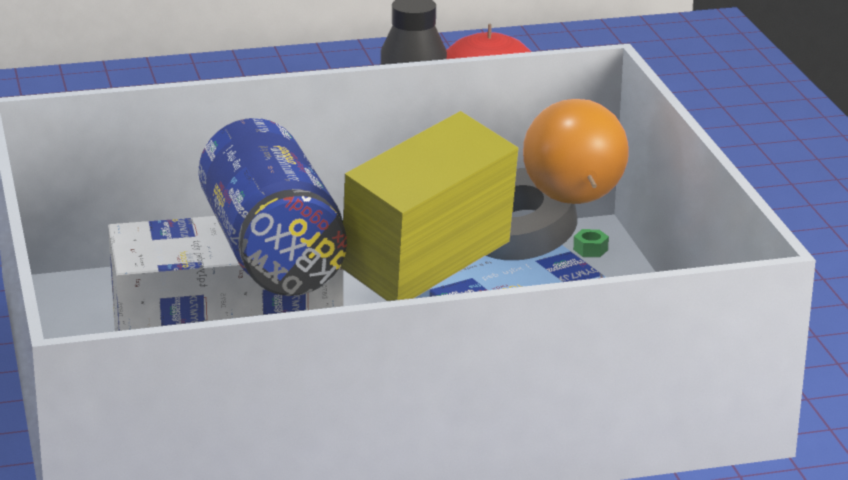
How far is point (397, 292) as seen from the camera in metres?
1.171

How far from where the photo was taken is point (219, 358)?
1092mm

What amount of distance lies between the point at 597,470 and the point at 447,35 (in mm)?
629

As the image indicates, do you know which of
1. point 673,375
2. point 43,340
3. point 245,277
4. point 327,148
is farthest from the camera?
point 327,148

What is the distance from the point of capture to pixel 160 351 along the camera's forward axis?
3.551ft

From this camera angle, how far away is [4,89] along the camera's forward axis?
5.363ft

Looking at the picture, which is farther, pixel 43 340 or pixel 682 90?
pixel 682 90

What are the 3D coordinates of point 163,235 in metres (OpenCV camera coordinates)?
(-0.148, -0.003, 1.273)

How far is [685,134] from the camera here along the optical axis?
130.8 centimetres

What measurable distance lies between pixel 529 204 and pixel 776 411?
0.794 feet

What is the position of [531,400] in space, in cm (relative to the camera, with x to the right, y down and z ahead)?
(5.5, 8.2, 114.8)

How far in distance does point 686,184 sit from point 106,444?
401mm

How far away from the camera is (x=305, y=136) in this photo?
1378mm

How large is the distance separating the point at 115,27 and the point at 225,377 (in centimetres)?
76.6

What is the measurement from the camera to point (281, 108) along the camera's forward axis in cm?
136.5

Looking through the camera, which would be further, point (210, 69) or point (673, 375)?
point (210, 69)

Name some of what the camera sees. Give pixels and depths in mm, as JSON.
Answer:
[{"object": "nut", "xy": [591, 243], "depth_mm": 1398}, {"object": "jar", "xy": [272, 207], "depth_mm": 1157}]

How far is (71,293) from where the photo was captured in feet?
4.443
